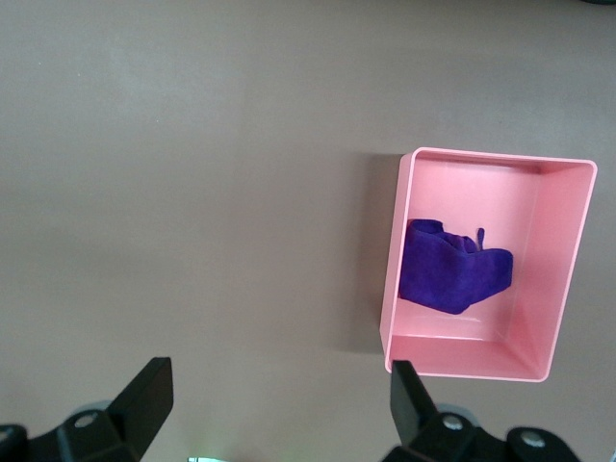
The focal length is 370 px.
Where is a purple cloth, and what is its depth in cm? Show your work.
Pixel: (448, 274)
Endpoints: (449, 312), (462, 237)
Size in pixels = √((462 - 449)² + (312 - 237)²) = 76 px
True size ≈ 12.1 cm
Distance = focal length · true size / size in pixels = 370 · 12.1 / 76 = 58.9 cm
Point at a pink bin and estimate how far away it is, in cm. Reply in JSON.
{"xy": [529, 201], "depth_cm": 58.4}
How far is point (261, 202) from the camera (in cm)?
58.3
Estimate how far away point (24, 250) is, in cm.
60.2
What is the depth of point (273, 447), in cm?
68.2
